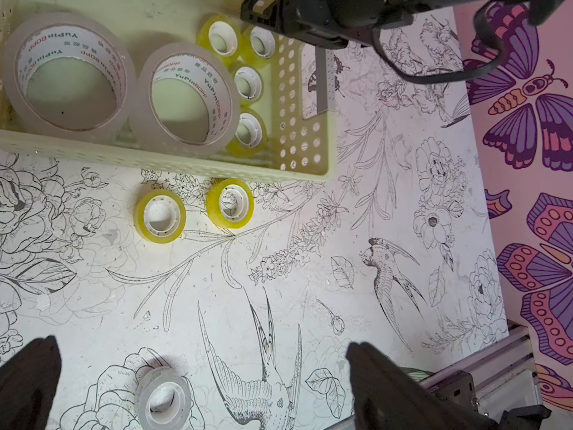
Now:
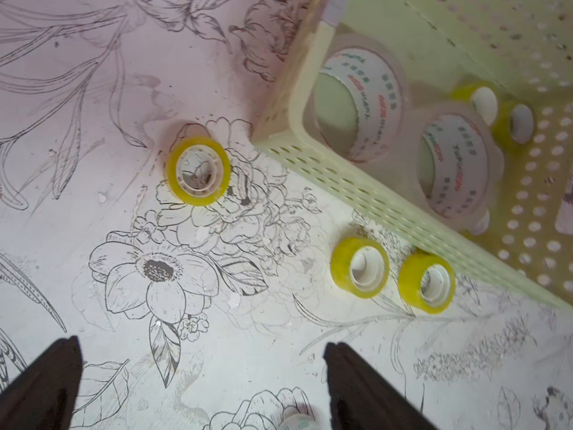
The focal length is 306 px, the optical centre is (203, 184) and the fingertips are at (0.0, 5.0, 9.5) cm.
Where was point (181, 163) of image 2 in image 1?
out of view
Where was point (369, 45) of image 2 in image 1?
[65, 19]
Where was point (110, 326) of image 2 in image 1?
out of view
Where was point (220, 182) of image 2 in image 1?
out of view
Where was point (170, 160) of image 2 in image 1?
out of view
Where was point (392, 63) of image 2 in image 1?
[96, 29]
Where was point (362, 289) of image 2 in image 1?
[165, 235]
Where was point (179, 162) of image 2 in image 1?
out of view
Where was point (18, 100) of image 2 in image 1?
out of view
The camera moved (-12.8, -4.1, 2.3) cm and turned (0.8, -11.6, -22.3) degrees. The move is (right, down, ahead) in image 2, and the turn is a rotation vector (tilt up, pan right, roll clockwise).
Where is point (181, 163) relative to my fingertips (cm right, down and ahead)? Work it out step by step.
Match in image 1: out of view, so can't triangulate
Depth ≈ 22.3 cm
Right of the camera = (x - centre x) × depth / focal length = (181 - 203) × 22.3 / 306 = -1.6 cm
Down from the camera = (y - centre y) × depth / focal length = (163 - 184) × 22.3 / 306 = -1.5 cm
From the fingertips = (right, down, depth) - fingertips = (-1.6, -1.5, 22.3) - (0.0, 5.0, 9.5) = (-1.6, -6.5, 12.8) cm
If I closed now, would that point be between the fingertips? no
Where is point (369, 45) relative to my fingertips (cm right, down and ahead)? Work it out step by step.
Match in image 1: (65, 19)
Lens distortion: small
With the camera's turn undone = (65, 19) rotated by (-0.8, 11.6, 22.3) degrees = (200, 5)
Shift in x = 200 - 369 = -169 px
Pixels from centre = 200 - 203 = -3 px
Depth = (focal length × move right - pixels from centre × move ahead) / shift = (306 × (-12.8) - (-3) × 2.3) / (-169) = (-3916.8 - (-6.9)) / (-169) = -3909.9 / (-169) = 23.1 cm
Right of the camera ≈ 12.6 cm
Down from the camera ≈ -9.9 cm
From the fingertips = (right, down, depth) - fingertips = (12.6, -9.9, 23.1) - (0.0, 5.0, 9.5) = (12.6, -14.9, 13.6) cm
If I closed now, would that point be between the fingertips? no
